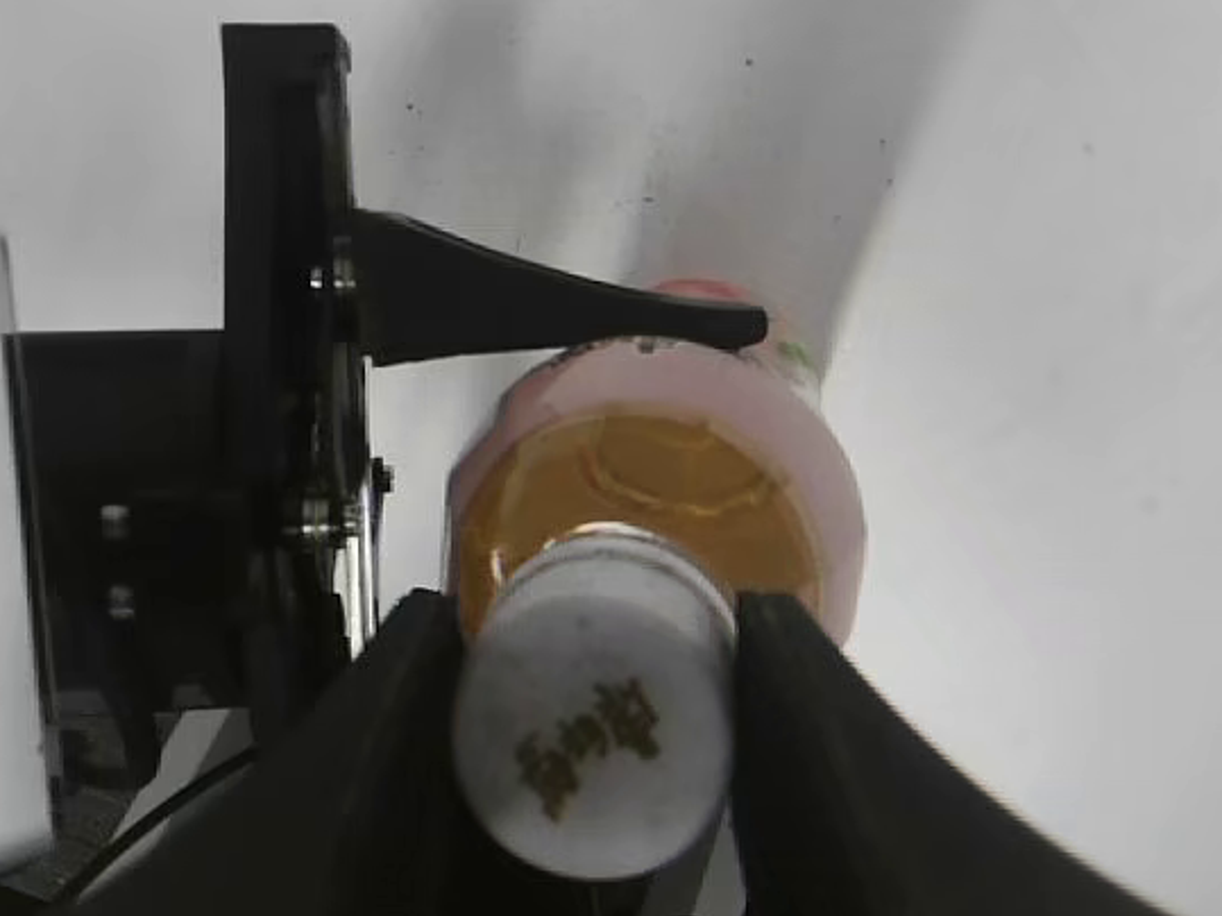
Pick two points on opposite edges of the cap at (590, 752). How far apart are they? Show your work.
Physical size ≈ 3.6 cm
Endpoints: (586, 881), (599, 530)
Size in pixels = √((599 - 586)² + (881 - 530)²) = 351 px
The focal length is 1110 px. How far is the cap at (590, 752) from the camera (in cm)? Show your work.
Depth = focal length · physical size / size in pixels = 1110 · 3.6 / 351 = 11.4 cm
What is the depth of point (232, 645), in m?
0.168
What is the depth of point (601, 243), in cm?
31.4
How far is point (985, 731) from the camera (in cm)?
33.6
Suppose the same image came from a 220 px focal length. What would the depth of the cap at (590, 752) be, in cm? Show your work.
Depth = focal length · physical size / size in pixels = 220 · 3.6 / 351 = 2.3 cm
